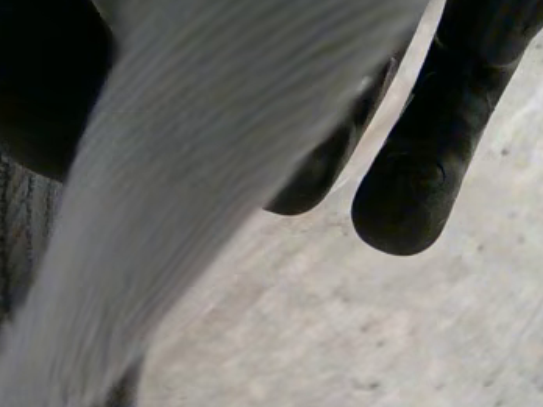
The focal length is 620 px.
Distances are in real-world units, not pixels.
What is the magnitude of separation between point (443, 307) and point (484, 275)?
0.057 m

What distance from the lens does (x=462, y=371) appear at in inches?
23.61

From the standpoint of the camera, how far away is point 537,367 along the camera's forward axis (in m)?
0.601

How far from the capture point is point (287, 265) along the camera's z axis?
26.07 inches

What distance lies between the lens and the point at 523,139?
738mm

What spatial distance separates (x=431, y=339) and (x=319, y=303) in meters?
0.115

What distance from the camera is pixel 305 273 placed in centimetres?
65.6

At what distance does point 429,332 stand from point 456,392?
0.203 ft

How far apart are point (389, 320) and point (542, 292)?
156mm

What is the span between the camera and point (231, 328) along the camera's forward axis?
2.054ft

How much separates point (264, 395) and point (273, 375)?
0.074 ft

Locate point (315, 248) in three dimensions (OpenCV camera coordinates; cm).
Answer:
(4.7, 5.0, 67.2)

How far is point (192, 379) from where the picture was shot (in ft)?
1.966

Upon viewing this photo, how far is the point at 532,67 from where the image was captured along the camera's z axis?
2.584ft

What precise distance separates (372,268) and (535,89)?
31.1cm

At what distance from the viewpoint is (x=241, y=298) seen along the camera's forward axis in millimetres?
644

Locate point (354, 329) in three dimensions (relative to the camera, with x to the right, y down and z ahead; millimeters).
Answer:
(83, 128, 623)

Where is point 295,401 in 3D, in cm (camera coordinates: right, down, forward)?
(2.3, 19.2, 58.6)
